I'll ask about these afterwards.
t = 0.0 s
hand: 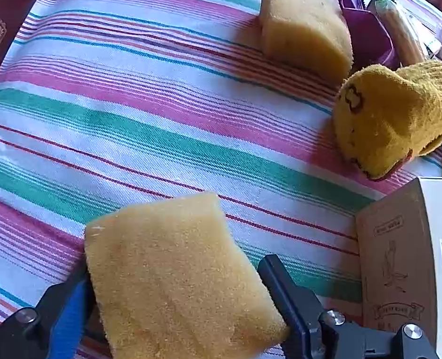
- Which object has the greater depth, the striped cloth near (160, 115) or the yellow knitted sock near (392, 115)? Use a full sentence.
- For the striped cloth near (160, 115) versus the yellow knitted sock near (392, 115), the deeper object is the striped cloth.
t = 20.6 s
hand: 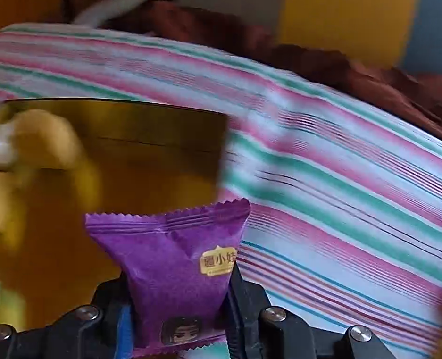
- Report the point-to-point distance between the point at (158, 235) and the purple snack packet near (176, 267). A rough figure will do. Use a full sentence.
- The distance separating the point at (158, 235) and the purple snack packet near (176, 267) is roughly 1 centimeter.
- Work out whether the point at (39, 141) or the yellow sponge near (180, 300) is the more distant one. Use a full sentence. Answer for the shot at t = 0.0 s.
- Comparing the yellow sponge near (180, 300) and the point at (39, 141), the more distant object is the point at (39, 141).
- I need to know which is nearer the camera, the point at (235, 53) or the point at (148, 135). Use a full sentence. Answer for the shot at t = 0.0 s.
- In the depth comparison of the point at (235, 53) and the point at (148, 135), the closer one is the point at (148, 135).
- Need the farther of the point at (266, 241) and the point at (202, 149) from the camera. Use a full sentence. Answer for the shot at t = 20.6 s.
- Of the two, the point at (266, 241) and the point at (202, 149), the farther is the point at (202, 149).
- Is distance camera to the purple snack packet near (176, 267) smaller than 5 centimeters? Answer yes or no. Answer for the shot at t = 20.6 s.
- No
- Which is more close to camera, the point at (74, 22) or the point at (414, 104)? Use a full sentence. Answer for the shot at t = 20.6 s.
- Comparing the point at (74, 22) and the point at (414, 104), the smaller distance from the camera belongs to the point at (414, 104).
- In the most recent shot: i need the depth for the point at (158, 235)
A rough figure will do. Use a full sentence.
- The point at (158, 235) has a depth from the camera of 9 centimeters.
